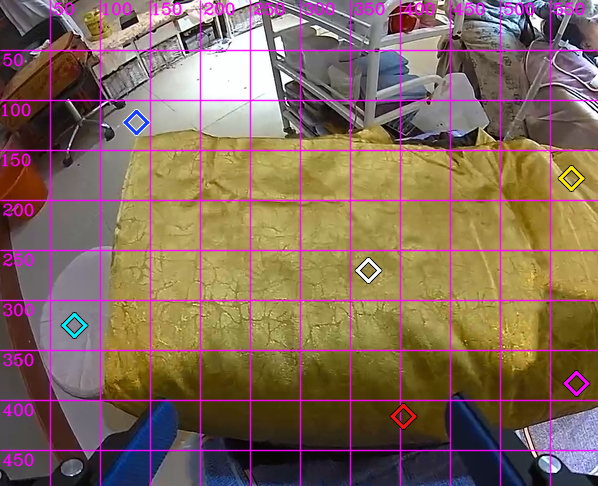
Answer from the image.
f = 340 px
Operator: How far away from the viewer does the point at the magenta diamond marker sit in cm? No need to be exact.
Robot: 16 cm
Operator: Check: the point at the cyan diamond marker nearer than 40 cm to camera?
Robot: No
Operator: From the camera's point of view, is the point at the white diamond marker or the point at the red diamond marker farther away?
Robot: The point at the white diamond marker
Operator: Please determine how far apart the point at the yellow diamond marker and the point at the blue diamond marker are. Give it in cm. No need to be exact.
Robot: 198 cm
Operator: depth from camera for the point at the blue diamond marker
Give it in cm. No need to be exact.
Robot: 168 cm
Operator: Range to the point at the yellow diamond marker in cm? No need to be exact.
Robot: 24 cm
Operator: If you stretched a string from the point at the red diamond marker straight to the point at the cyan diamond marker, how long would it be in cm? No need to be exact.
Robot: 67 cm
